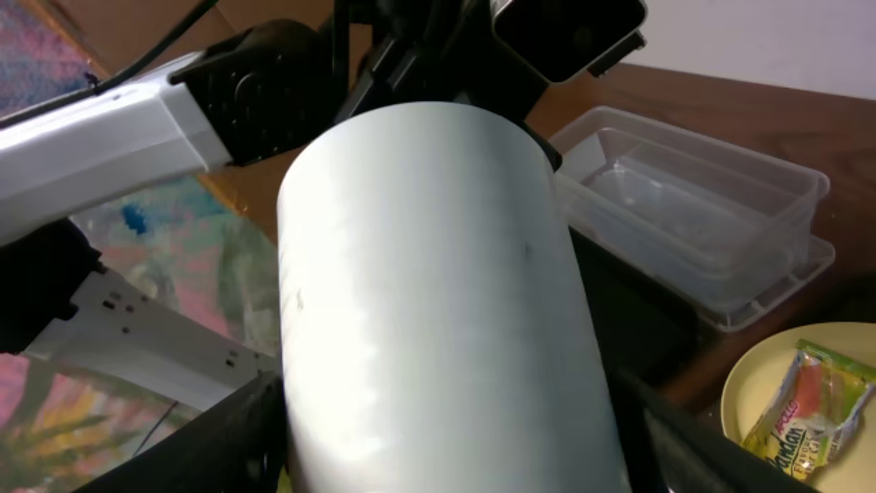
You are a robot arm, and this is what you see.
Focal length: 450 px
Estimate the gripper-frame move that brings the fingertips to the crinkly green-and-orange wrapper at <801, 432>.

Shift 280 mm to the right, 200 mm down and 178 mm forward.

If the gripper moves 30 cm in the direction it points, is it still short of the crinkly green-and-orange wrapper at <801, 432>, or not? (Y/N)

N

